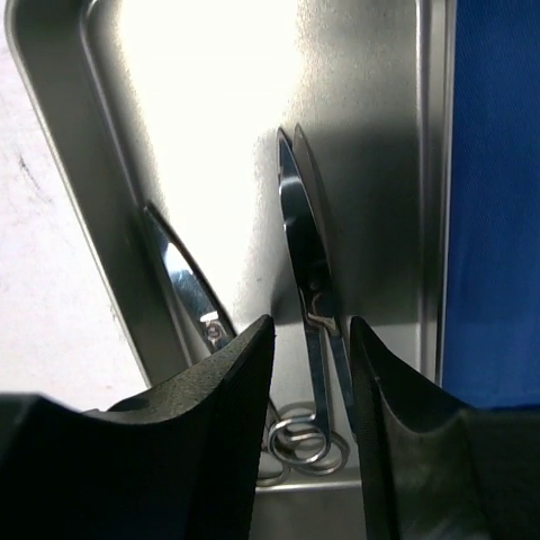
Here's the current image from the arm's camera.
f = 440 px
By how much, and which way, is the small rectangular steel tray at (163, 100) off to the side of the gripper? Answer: 1.6 in left
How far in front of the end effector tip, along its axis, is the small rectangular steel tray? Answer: ~1.2 in
